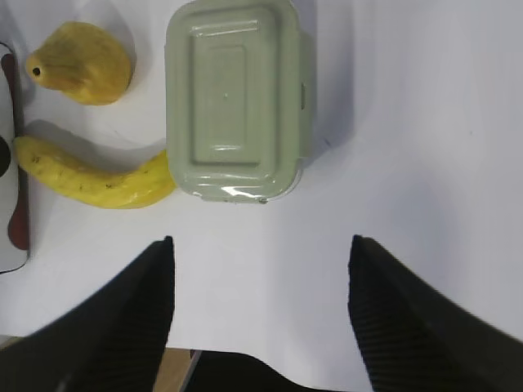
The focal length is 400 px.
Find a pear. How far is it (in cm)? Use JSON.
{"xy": [80, 61], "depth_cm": 31.9}
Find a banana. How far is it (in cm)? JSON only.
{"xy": [139, 188], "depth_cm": 33.3}
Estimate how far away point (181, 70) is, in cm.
28.2
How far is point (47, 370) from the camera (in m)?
0.060
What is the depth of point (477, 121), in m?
0.276
